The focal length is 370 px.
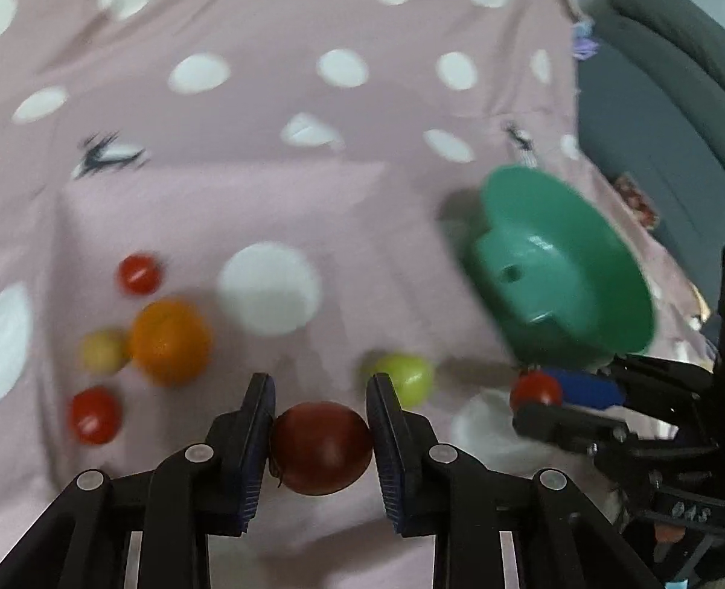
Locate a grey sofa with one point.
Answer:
[688,75]

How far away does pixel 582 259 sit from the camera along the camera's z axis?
361 millimetres

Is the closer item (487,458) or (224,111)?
(487,458)

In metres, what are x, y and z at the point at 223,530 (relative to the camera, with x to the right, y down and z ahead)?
(-0.029, 0.052, 0.065)

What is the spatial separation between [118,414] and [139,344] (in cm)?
4.0

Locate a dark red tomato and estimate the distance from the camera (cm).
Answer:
(320,448), 9.9 cm

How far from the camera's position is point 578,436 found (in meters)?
0.13

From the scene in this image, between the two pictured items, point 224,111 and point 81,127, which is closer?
point 81,127

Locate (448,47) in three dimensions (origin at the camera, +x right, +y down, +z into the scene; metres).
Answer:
(0.154, -0.406, 0.509)

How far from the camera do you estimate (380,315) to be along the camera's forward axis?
260 millimetres

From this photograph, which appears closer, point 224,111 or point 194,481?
point 194,481

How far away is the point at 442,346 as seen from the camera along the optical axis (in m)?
0.25

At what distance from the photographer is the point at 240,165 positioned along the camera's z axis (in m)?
0.26

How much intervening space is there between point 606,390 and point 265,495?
18.6 cm

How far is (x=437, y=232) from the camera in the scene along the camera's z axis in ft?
0.94

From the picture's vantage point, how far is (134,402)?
0.17 meters

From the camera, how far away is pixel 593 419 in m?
0.13

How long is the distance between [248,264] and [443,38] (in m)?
0.53

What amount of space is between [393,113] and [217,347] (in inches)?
15.31
